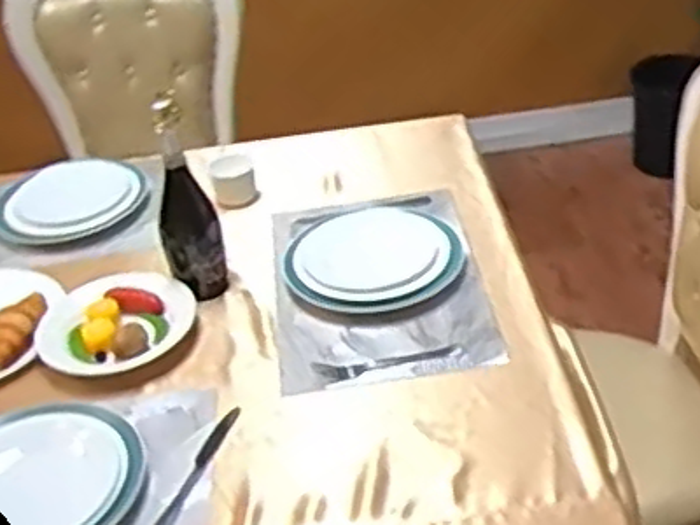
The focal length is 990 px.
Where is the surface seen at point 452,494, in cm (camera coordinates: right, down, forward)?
(11.8, 26.8, 114.4)

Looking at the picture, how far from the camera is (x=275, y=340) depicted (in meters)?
1.390

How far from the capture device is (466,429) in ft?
4.038

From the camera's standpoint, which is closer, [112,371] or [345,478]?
[345,478]

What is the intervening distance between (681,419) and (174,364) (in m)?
0.813

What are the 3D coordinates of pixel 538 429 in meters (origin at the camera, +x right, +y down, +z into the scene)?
(0.227, 0.202, 1.197)

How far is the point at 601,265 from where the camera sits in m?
2.440

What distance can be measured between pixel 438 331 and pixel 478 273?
0.125m

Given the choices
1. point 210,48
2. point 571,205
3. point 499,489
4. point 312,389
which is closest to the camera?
point 499,489

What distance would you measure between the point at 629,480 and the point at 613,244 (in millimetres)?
1215

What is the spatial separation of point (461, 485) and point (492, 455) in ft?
0.206

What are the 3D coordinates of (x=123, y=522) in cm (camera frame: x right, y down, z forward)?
(-25.2, 28.9, 110.2)

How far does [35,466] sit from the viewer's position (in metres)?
1.208

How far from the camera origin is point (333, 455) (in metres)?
1.203

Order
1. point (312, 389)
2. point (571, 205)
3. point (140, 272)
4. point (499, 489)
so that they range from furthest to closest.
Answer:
point (571, 205) → point (140, 272) → point (312, 389) → point (499, 489)

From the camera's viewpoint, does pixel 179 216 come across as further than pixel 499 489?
Yes

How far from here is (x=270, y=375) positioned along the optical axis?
1342 millimetres

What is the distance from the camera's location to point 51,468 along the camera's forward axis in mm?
1206

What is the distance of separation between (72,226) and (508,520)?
912 mm

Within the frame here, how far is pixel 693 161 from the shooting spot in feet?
5.274

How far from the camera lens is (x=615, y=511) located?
1.093 m

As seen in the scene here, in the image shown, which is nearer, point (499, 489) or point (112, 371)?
point (499, 489)

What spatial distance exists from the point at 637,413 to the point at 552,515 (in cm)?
56.2
